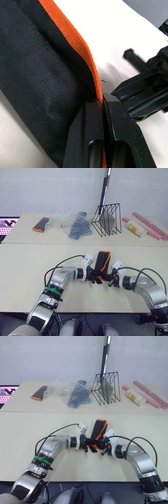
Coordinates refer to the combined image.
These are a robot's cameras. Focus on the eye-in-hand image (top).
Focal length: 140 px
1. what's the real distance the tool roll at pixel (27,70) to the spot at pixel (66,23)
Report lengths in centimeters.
About 4.2 centimetres
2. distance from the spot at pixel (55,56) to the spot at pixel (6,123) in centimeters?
About 5.3 centimetres
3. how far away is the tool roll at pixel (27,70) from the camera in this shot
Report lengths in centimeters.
About 8.5 centimetres
